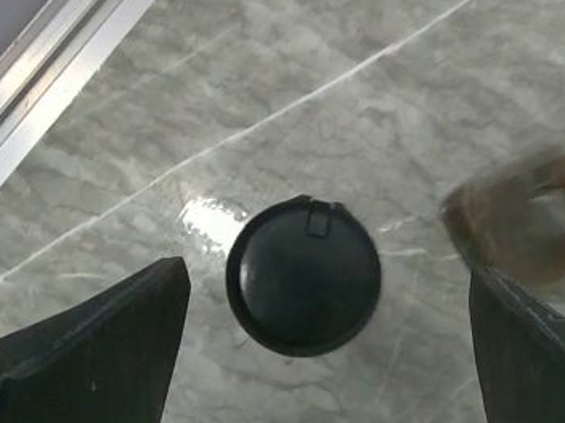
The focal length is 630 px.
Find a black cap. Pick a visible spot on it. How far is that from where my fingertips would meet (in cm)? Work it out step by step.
Where the fingertips would meet: pixel (327, 277), depth ≈ 14.9 cm
Black cap: pixel (302, 263), depth ≈ 16.1 cm
Forward = object depth - fingertip depth = 16.1 - 14.9 = 1.2 cm
Right of the fingertips ≈ -0.7 cm
Down from the fingertips ≈ -0.2 cm
Straight-line distance = sqrt(forward^2 + right^2 + down^2) = sqrt(1.2^2 + (-0.7)^2 + (-0.2)^2) = 1.4 cm
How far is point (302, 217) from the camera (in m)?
0.16
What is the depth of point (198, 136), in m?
0.27
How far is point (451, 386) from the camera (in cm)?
26.9
